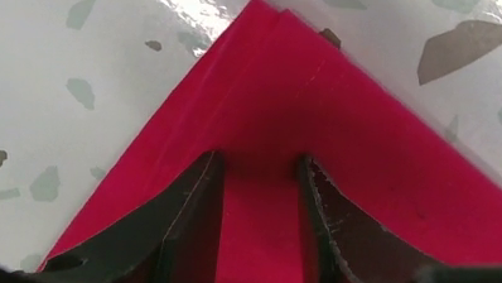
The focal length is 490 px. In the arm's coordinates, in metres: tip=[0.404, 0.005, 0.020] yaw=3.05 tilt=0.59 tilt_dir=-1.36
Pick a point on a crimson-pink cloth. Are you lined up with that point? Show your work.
Crimson-pink cloth: at (273, 94)
Spot straight below the gripper: (261, 158)
Gap right in the image ≈ 0.003 m
Gap up in the image ≈ 0.021 m
Image right, in the arm's axes = (cos(yaw), sin(yaw)) = (cos(3.05), sin(3.05)) = (-0.996, 0.091)
Image up, in the arm's axes = (-sin(yaw), cos(yaw)) = (-0.091, -0.996)
Move = gap right × image right + gap up × image up = 0.003 × (-0.996, 0.091) + 0.021 × (-0.091, -0.996) = (-0.005, -0.021) m
Goal = tip + move = (0.404, 0.005) + (-0.005, -0.021) = (0.399, -0.016) m
Distance to move = √((-0.005)² + (-0.021)²) = 0.022 m
Lined up (within 0.02 m)? 0.022 ≥ 0.02, so no
